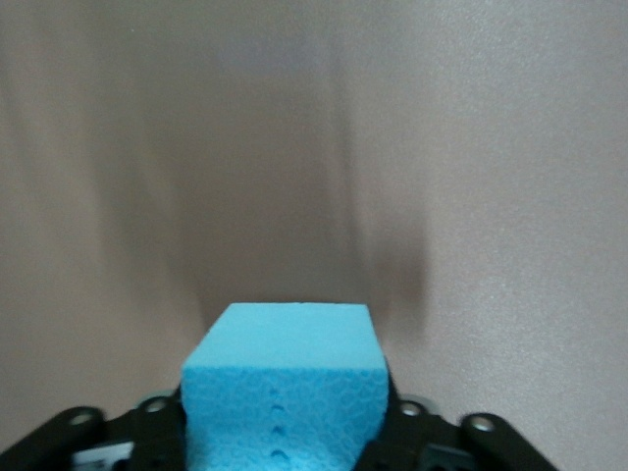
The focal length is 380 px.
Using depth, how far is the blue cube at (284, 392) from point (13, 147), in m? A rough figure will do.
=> 0.18 m
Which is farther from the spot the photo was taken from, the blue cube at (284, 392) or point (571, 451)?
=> point (571, 451)
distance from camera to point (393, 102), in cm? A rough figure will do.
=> 15 cm
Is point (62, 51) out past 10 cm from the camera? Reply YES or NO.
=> YES
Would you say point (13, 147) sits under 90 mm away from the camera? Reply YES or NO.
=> NO
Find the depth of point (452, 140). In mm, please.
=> 147 mm
